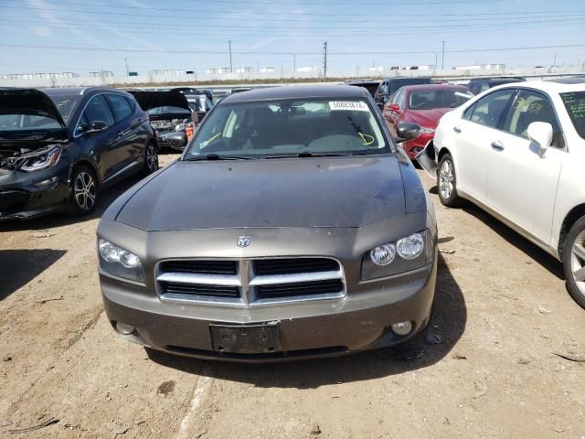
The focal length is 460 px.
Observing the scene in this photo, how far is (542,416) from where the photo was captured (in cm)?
226

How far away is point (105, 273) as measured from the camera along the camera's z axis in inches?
101

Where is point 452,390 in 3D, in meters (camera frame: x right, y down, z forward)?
(0.86, 0.92, 2.47)

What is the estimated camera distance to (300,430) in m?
2.25

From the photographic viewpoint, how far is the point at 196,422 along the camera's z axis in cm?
233

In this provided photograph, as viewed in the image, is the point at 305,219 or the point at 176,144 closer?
the point at 305,219

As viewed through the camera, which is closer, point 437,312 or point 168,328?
point 168,328

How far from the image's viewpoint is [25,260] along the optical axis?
4730mm

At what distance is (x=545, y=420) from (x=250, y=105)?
3.10m

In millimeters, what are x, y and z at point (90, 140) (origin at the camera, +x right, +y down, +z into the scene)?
(-2838, -1108, 6430)

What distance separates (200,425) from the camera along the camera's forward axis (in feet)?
7.57

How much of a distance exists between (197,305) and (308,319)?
0.56m

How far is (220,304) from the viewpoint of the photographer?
2285 millimetres

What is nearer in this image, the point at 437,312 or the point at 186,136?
the point at 437,312

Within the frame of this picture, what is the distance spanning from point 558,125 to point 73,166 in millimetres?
5503

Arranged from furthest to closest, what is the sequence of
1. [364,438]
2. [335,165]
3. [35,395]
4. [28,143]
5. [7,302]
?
[28,143] > [7,302] > [335,165] > [35,395] > [364,438]

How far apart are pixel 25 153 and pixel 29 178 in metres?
0.44

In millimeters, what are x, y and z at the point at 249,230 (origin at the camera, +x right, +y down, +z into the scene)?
(-220, 53, 2324)

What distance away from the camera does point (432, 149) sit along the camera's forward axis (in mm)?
6457

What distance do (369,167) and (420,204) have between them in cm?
65

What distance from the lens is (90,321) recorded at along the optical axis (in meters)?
3.41

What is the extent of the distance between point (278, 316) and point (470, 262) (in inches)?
101

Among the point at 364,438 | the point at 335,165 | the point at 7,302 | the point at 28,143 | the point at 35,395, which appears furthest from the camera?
the point at 28,143
